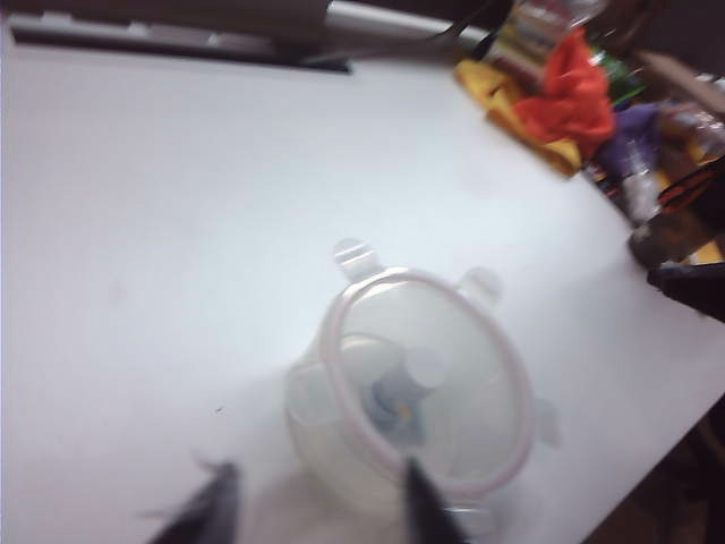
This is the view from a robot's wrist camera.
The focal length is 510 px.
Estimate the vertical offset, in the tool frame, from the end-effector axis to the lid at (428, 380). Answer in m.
Down 0.149 m
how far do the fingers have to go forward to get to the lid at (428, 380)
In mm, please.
Around 201 mm
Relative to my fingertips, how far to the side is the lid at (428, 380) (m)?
Right 0.045 m
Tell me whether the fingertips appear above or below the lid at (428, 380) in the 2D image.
Below
